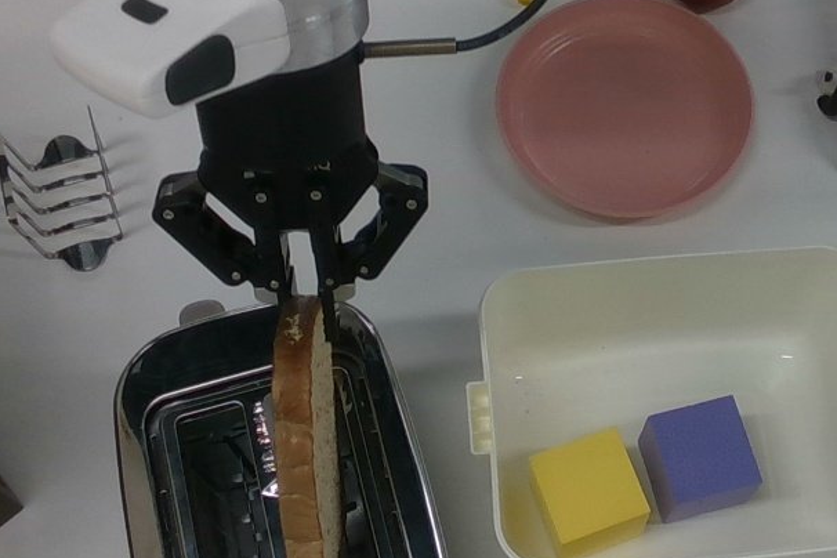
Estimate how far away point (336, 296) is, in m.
0.636
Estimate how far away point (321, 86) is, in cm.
53.1
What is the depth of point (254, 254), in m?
0.602
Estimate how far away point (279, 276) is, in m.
0.619
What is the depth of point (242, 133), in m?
0.535
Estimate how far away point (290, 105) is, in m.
0.528
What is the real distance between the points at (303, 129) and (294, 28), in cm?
5.3
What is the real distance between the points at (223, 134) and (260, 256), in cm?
8.2
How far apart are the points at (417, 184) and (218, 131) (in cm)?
10.2
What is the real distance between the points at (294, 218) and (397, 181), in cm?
5.3
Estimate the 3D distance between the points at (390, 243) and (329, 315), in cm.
5.8
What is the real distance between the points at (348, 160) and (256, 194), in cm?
4.6
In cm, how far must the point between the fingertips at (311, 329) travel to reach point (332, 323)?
2.2
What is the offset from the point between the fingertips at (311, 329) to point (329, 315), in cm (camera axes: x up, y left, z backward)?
0.9, -1.3, 2.0
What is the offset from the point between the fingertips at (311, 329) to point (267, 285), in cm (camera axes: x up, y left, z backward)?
2.5, 1.5, 3.9
